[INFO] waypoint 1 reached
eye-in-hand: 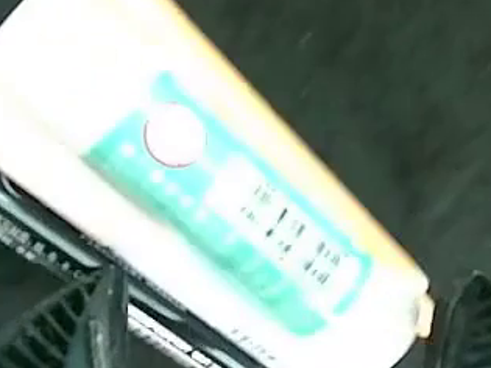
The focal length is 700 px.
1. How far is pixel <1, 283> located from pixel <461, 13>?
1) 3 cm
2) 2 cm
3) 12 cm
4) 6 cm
3
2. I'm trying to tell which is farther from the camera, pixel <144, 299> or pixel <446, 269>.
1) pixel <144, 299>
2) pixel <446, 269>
2
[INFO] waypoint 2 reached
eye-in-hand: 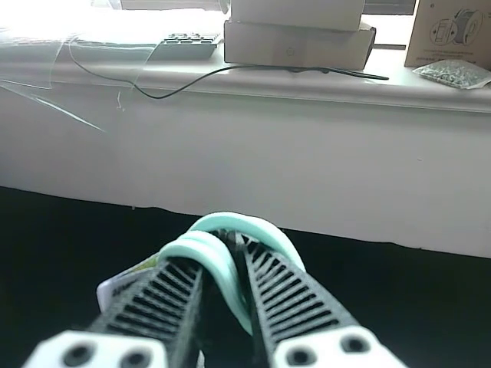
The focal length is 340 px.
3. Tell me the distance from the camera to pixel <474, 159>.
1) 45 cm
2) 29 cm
1
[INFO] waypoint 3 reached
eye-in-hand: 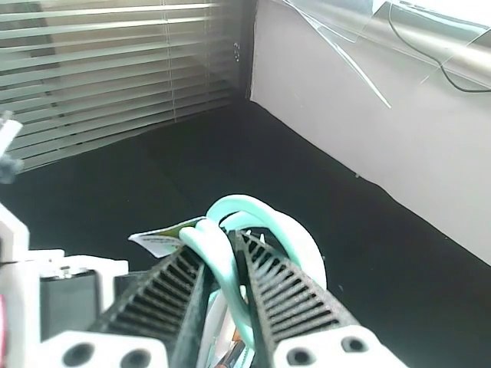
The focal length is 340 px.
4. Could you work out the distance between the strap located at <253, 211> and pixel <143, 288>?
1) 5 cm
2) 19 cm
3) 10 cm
1
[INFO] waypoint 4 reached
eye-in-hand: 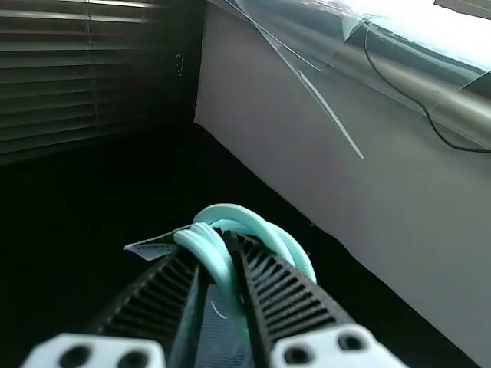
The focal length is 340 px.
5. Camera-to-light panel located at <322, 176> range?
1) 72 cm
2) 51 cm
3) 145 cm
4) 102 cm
2
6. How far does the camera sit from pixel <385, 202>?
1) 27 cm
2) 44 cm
2
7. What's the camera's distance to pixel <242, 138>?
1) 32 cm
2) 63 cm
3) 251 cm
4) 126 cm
2
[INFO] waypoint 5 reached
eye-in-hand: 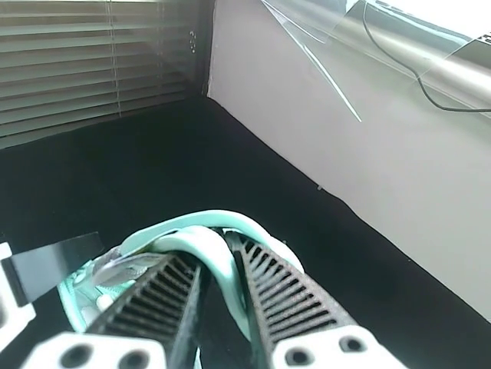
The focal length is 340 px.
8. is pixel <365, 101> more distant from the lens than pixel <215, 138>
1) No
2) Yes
1
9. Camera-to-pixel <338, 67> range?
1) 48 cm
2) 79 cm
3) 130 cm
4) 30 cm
1
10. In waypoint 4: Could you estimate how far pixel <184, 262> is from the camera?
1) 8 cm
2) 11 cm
2
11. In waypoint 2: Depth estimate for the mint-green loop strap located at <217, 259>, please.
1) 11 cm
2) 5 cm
1
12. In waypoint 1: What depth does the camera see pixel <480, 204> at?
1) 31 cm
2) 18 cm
2
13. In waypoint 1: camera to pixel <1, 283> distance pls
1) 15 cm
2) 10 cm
1
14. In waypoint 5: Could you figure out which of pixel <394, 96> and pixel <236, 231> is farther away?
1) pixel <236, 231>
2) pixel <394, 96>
2
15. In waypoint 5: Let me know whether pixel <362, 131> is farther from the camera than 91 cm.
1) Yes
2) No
2
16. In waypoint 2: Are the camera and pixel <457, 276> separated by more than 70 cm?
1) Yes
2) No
2
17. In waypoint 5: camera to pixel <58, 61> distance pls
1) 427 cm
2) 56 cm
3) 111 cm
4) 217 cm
2
